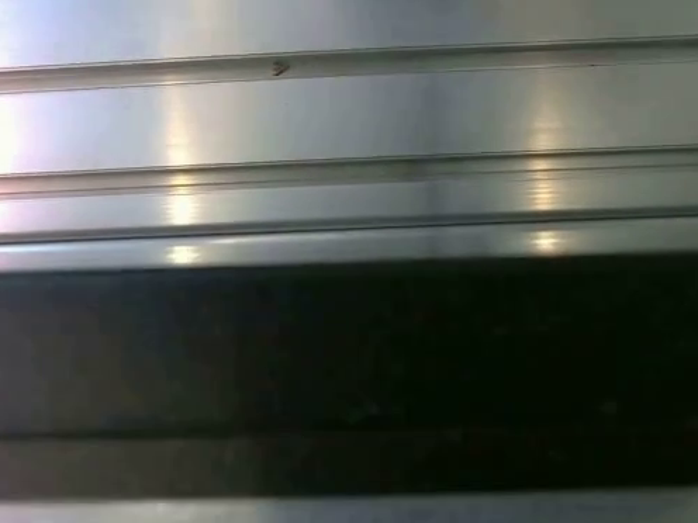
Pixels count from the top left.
### What distance is pixel (681,131) from the camera at in cm?
Approximately 21.0 cm.

### Find the distance between pixel (677,10) and the camera. Answer in cm.
Close to 20.8 cm.

### How far into the scene is pixel (190,96), counting from the camera in cm?
Maybe 20.6 cm.

### From this vantage point, how far off is pixel (132,370) in cm?
It's about 20.5 cm away.

